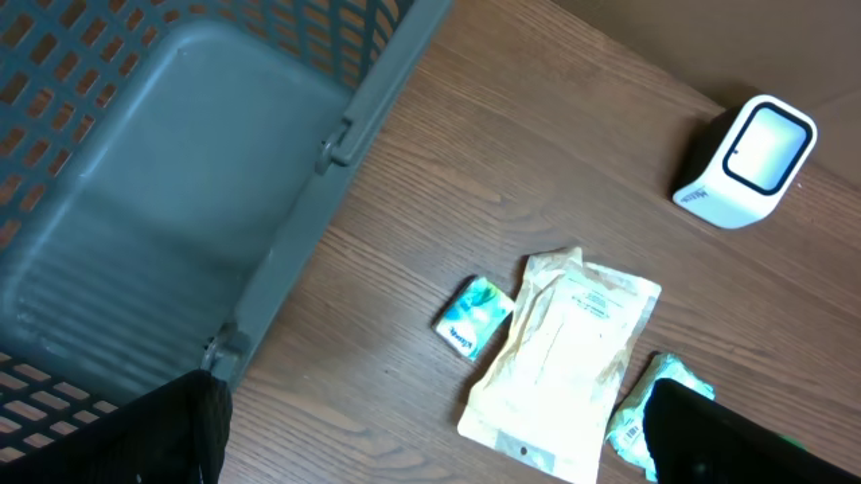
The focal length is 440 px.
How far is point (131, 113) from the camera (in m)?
0.413
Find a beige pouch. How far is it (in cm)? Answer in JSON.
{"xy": [542, 397], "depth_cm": 43.6}
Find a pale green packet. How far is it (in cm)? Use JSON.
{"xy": [479, 309], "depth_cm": 44.0}
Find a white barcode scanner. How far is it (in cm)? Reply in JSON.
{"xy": [755, 145], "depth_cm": 45.7}
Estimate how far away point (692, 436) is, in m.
0.079
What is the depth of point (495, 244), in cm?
48.3
